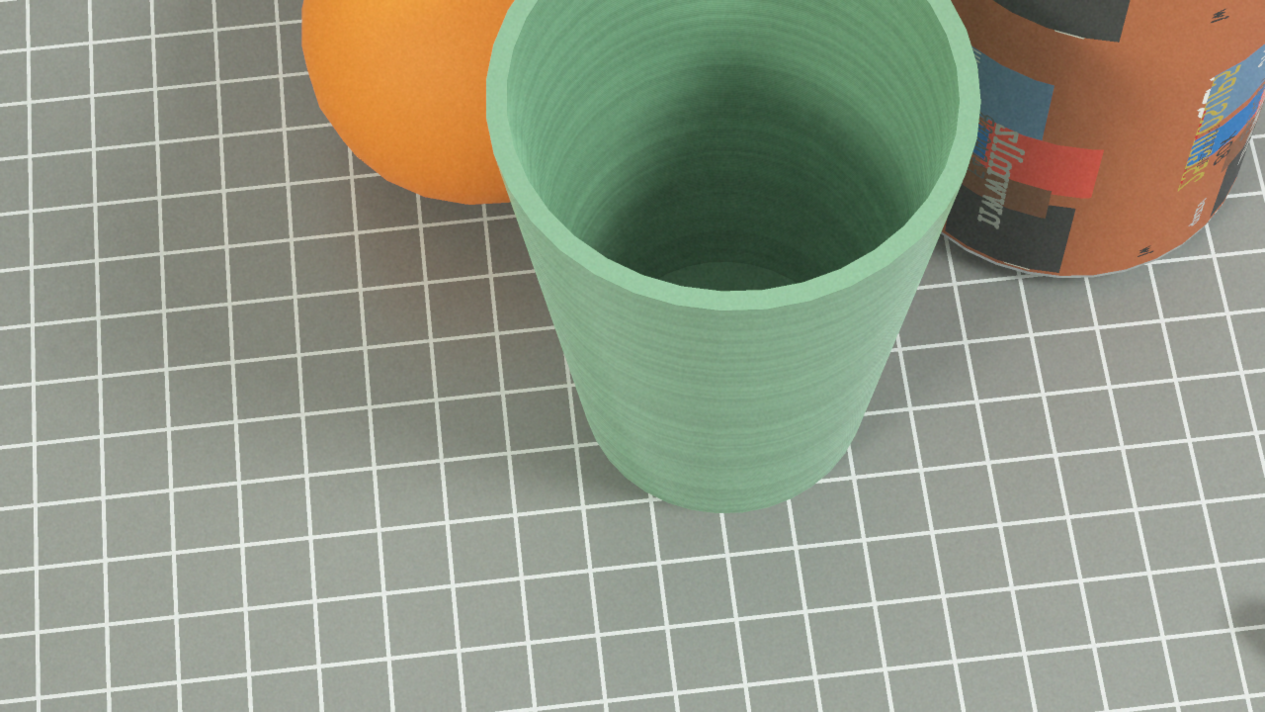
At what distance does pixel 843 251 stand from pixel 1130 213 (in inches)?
1.91

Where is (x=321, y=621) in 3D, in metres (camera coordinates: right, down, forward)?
(-0.052, 0.044, 0.453)

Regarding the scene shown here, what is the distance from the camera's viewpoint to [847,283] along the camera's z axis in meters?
0.37

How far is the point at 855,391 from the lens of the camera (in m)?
0.42

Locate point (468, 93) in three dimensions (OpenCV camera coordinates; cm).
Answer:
(-2.7, -4.3, 44.4)

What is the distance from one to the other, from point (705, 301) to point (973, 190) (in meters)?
0.10

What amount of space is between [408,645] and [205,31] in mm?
129

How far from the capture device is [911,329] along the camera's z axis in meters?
0.48

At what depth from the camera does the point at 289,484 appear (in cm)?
46.4

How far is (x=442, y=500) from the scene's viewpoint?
462 millimetres

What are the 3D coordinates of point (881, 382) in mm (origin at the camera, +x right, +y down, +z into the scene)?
(43, 5, 471)

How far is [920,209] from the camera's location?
37.7 centimetres

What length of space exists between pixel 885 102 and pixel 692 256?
67 mm

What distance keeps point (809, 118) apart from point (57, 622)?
5.94 inches

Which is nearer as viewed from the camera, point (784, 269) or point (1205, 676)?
point (1205, 676)

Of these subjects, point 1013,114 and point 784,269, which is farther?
point 784,269

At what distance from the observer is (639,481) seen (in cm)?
45.9

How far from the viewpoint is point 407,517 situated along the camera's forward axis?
46.1cm

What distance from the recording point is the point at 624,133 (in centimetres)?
43.8

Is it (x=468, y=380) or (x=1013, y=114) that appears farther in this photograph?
(x=468, y=380)

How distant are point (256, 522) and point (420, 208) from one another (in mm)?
66
